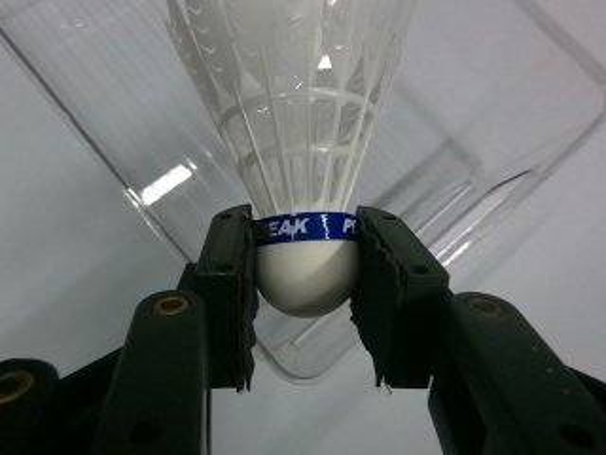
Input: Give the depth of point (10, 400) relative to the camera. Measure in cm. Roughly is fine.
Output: 5 cm
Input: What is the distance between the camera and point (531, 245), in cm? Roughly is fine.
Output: 22 cm
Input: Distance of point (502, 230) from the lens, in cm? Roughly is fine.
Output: 22 cm
